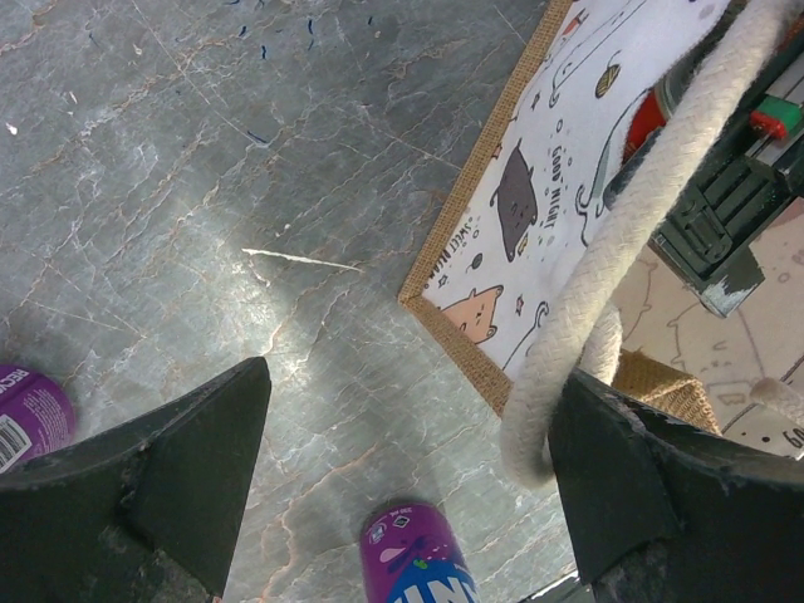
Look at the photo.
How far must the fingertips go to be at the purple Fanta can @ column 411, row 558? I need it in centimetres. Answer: 18 cm
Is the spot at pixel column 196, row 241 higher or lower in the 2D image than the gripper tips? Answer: higher
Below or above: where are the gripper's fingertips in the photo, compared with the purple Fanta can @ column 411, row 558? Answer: above
